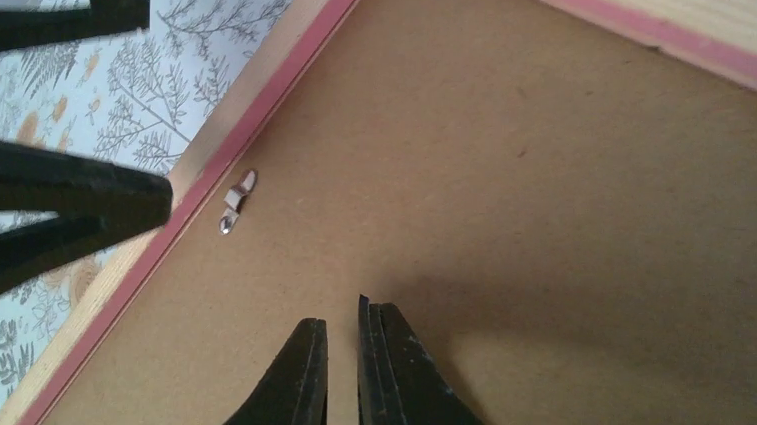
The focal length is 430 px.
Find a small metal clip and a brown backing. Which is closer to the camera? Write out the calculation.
Small metal clip: at (240, 190), depth ≈ 14.1 cm
Brown backing: at (505, 164), depth ≈ 9.4 cm
Comparison: 9.4 < 14.1
Closer: brown backing
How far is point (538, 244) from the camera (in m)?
0.086
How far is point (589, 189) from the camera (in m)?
0.083
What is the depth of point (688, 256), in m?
0.072
